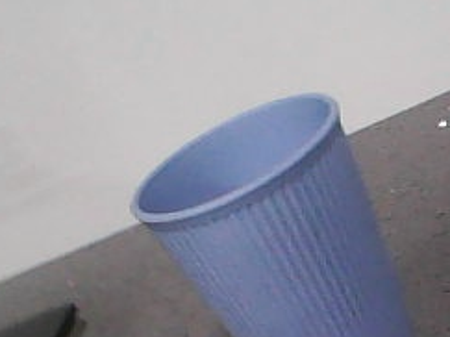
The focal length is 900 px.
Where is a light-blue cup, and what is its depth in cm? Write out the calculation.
Pixel: (260, 208)
Edge pixels: (200, 290), (378, 228)
Size in the image = sqrt((378 - 200)^2 + (290 - 228)^2) = 188 px
Real size ≈ 6.5 cm
Distance = focal length * real size / size in the image = 900 * 6.5 / 188 = 31.1 cm
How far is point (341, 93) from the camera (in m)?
0.603
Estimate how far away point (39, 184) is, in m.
0.624
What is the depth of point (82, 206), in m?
0.632
